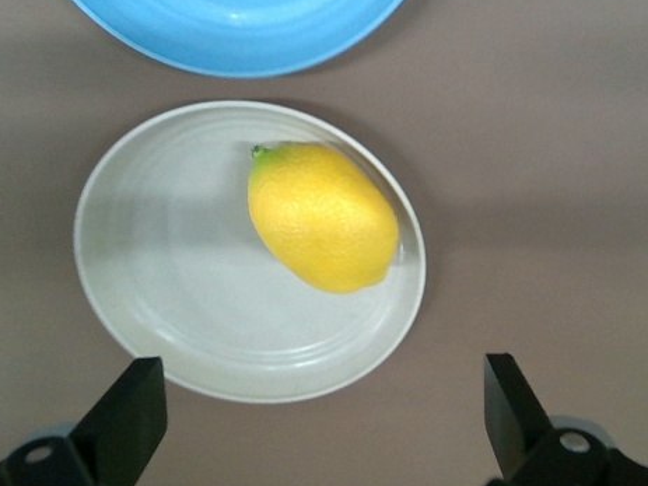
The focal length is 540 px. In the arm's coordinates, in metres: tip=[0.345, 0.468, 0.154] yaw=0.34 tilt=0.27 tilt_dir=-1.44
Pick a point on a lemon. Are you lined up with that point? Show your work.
Lemon: at (324, 217)
Spot straight below the gripper: (349, 210)
Gap right in the image ≈ -0.012 m
Gap up in the image ≈ -0.002 m
Image right, in the arm's axes = (cos(yaw), sin(yaw)) = (cos(0.34), sin(0.34)) = (0.943, 0.333)
Image up, in the arm's axes = (-sin(yaw), cos(yaw)) = (-0.333, 0.943)
Move = gap right · image right + gap up · image up = -0.012 · (0.943, 0.333) + (-0.002) · (-0.333, 0.943) = (-0.011, -0.006) m
New position = tip + move = (0.345, 0.468) + (-0.011, -0.006) = (0.334, 0.462) m
Length of the move = √((-0.011)² + (-0.006)²) = 0.013 m
Lined up (within 0.02 m)? 0.013 < 0.02, so yes
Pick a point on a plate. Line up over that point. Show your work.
Plate: at (177, 278)
Spot straight below the gripper: (349, 210)
Gap right in the image ≈ -0.111 m
Gap up in the image ≈ -0.070 m
Image right, in the arm's axes = (cos(yaw), sin(yaw)) = (cos(0.34), sin(0.34)) = (0.943, 0.333)
Image up, in the arm's axes = (-sin(yaw), cos(yaw)) = (-0.333, 0.943)
Move = gap right · image right + gap up · image up = -0.111 · (0.943, 0.333) + (-0.070) · (-0.333, 0.943) = (-0.081, -0.103) m
New position = tip + move = (0.345, 0.468) + (-0.081, -0.103) = (0.264, 0.365) m
Length of the move = √((-0.081)² + (-0.103)²) = 0.131 m
Already lined up (within 0.02 m)? 0.131 ≥ 0.02, so no
